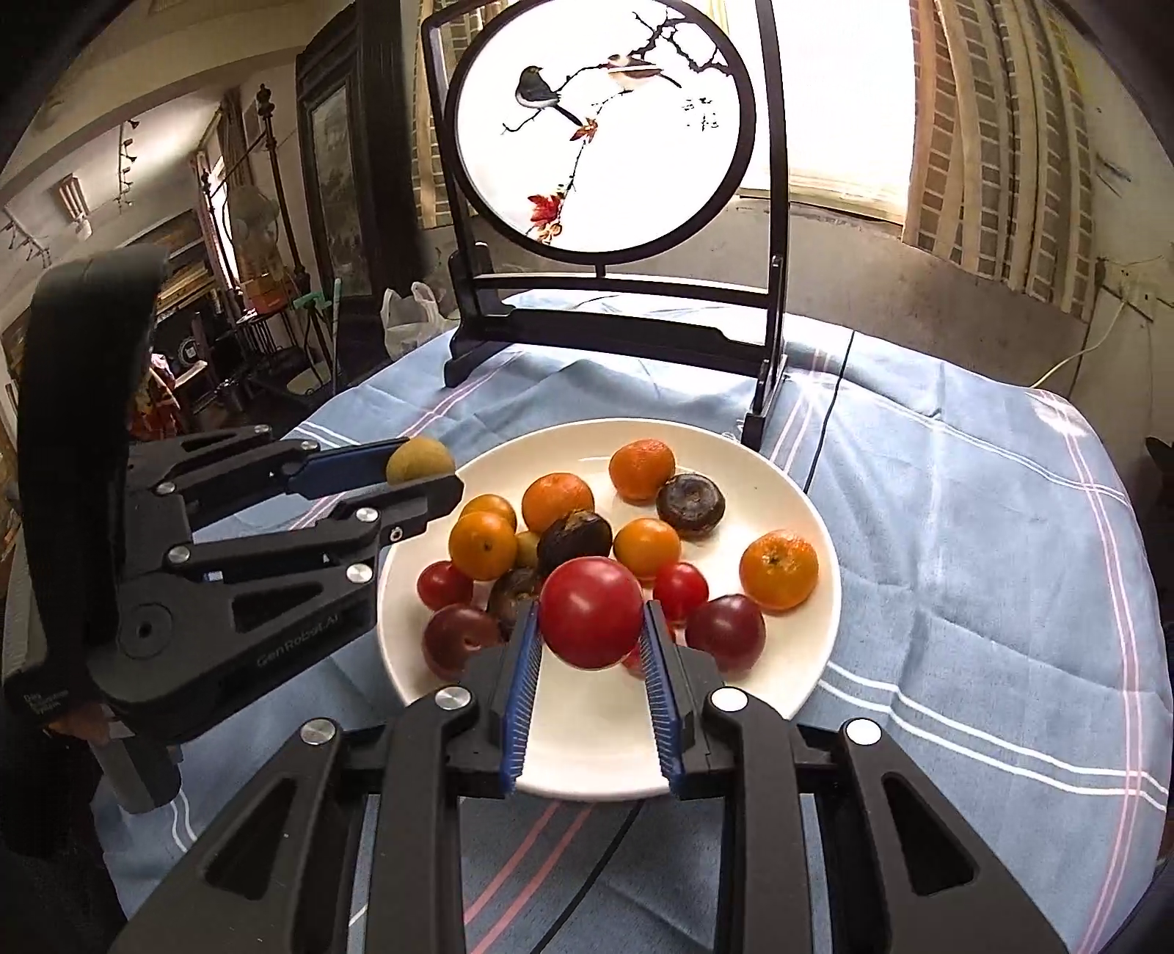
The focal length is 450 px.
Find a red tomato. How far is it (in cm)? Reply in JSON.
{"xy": [591, 611], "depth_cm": 11.1}
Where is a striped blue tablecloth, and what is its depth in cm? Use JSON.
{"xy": [976, 529], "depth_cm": 24.8}
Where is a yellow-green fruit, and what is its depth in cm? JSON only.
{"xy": [419, 461], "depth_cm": 16.5}
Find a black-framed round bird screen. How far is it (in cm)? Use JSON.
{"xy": [602, 133], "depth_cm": 29.8}
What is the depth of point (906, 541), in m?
0.254
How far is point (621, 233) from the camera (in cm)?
36.0
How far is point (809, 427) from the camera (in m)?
0.361
